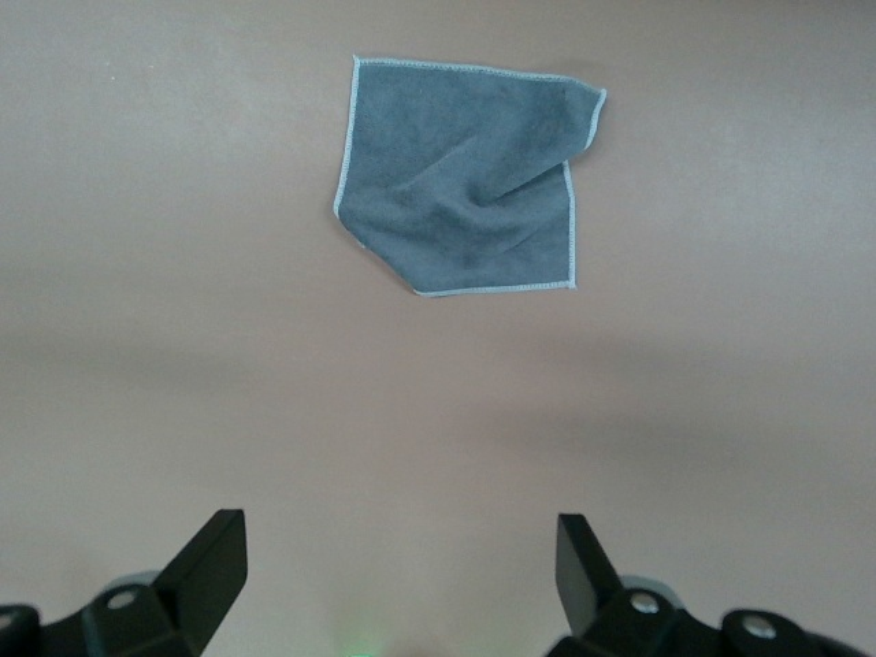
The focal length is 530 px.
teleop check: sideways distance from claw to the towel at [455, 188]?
27 mm right

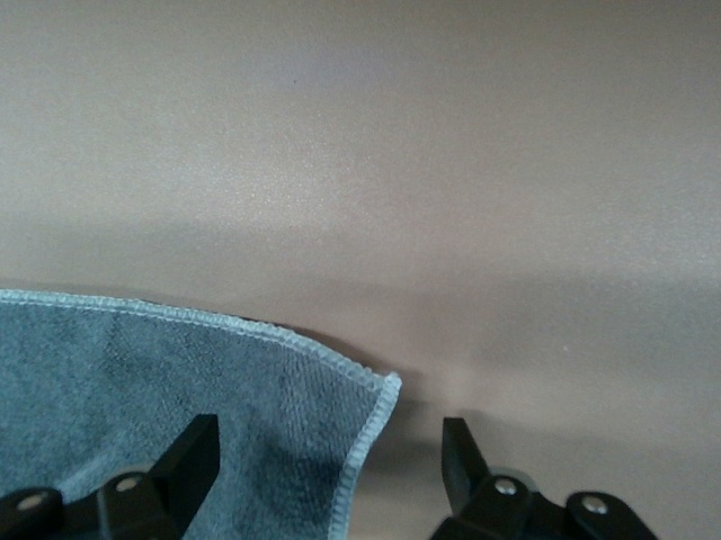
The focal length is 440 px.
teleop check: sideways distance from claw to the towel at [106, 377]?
94 mm left

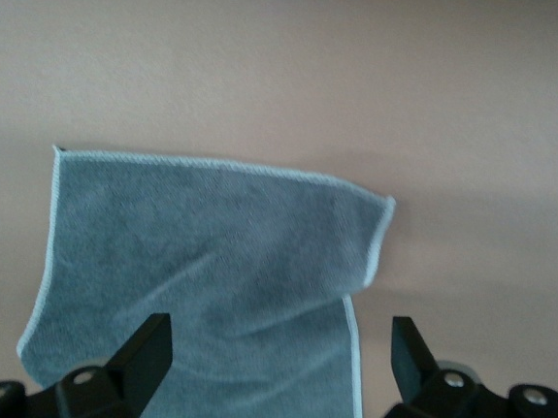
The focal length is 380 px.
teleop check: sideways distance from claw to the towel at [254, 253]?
27 mm left

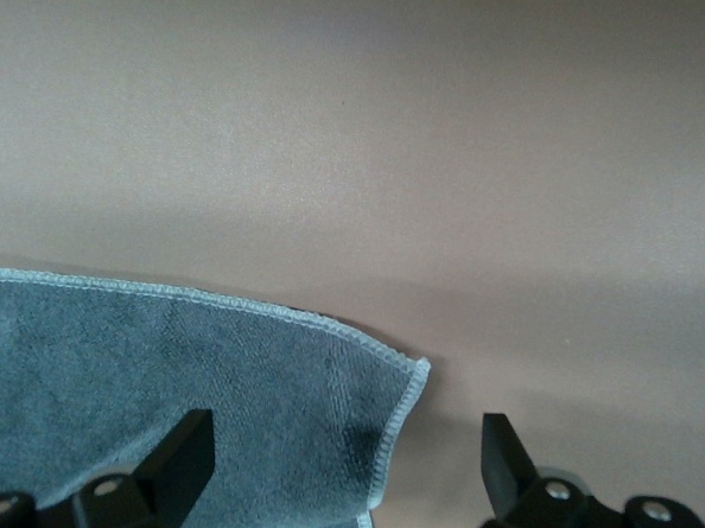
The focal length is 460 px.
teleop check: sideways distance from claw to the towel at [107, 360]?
117 mm left

